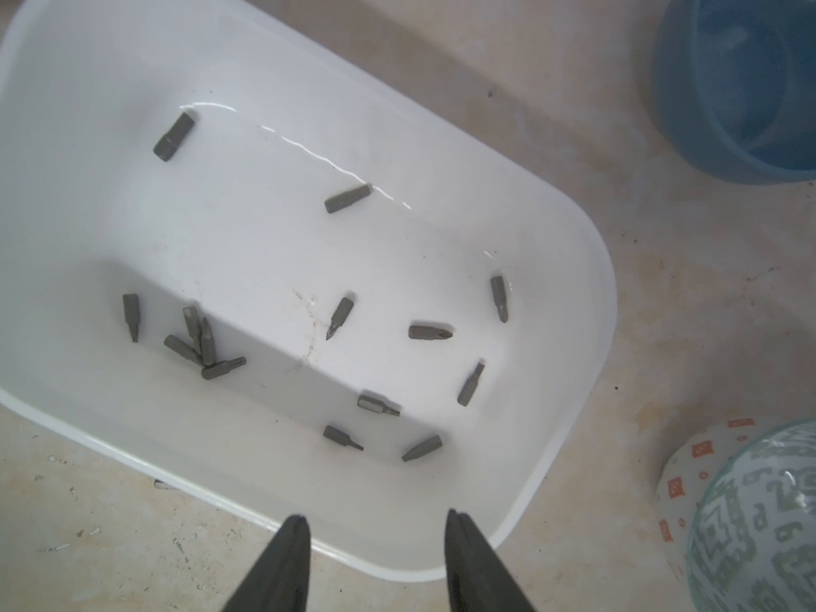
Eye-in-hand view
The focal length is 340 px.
Q1. How far is the grey-green patterned bowl at (781, 540) from the end of the gripper fingers in mm?
A1. 270 mm.

